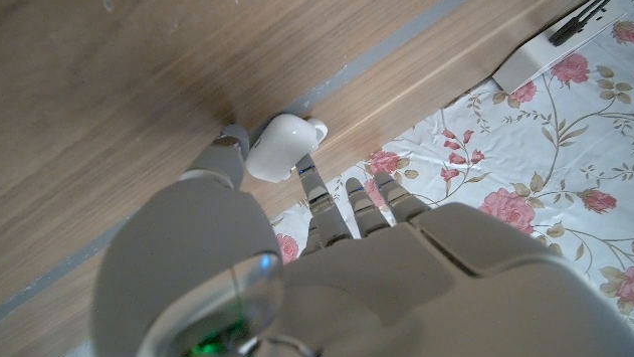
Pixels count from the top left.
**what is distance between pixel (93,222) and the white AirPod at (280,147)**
12.9 cm

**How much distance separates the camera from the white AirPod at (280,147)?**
16.0 cm

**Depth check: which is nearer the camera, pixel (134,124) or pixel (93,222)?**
pixel (134,124)

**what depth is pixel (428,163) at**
40.1 cm

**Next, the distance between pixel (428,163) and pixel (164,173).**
39.4 cm

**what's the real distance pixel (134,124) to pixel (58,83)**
2.8 cm

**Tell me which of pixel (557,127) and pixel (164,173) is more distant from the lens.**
pixel (557,127)

